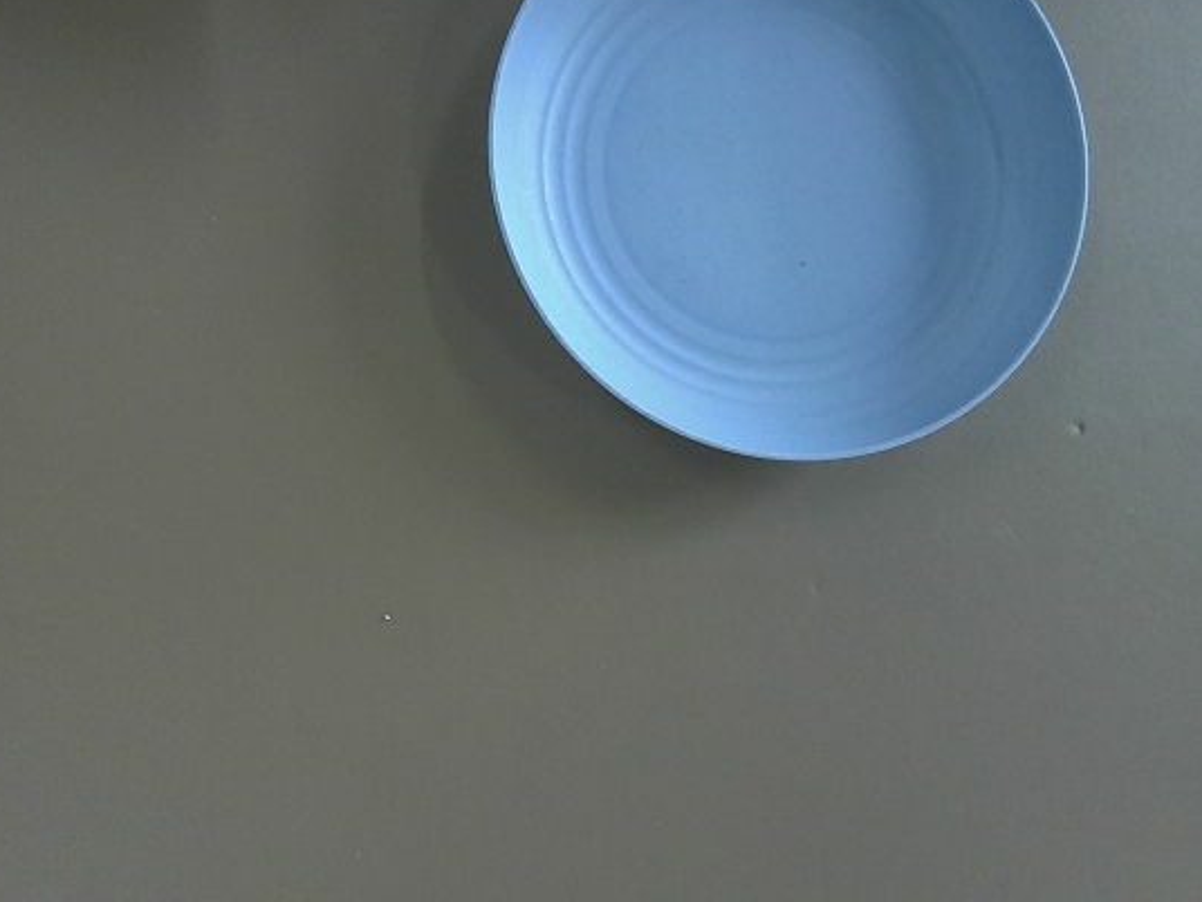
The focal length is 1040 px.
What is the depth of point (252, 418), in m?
0.376
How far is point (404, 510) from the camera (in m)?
0.379
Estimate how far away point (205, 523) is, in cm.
37.1
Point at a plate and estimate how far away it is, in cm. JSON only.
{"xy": [790, 133], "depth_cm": 40.7}
